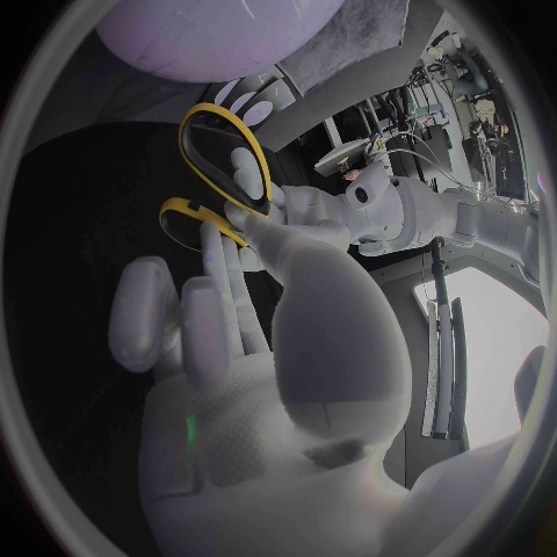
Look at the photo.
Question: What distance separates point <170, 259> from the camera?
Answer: 0.474 meters

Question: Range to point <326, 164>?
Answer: 1.330 meters

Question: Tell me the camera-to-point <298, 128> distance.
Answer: 0.463 meters

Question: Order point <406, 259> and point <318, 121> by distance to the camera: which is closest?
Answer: Point <318, 121>

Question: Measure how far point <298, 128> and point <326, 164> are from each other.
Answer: 1.068 meters

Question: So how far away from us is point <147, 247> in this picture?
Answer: 0.412 meters

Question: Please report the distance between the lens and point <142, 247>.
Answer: 0.396 meters

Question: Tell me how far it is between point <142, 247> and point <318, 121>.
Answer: 0.710 meters

